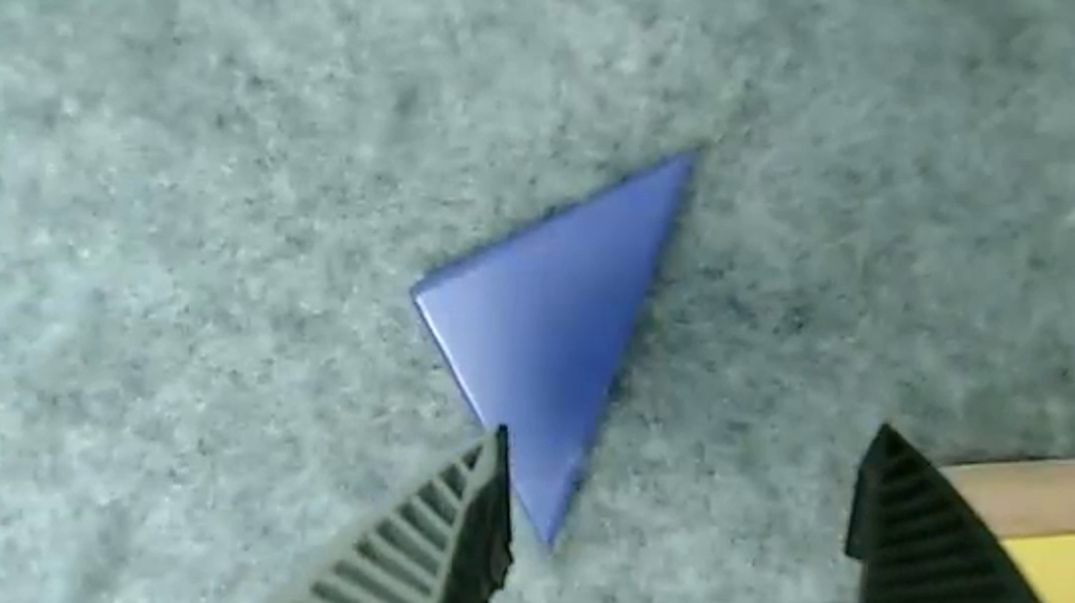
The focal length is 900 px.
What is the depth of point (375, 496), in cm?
15.3
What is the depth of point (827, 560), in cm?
15.9
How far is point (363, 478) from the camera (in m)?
0.15
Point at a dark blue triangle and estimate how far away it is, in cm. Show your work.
Location: (528, 317)
Opposite edges: (426, 277), (623, 350)
Apparent size = sqrt((623 - 426)**2 + (350 - 277)**2) = 210 px
Real size ~ 3.3 cm
Depth = focal length * real size / apparent size = 900 * 3.3 / 210 = 14.1 cm
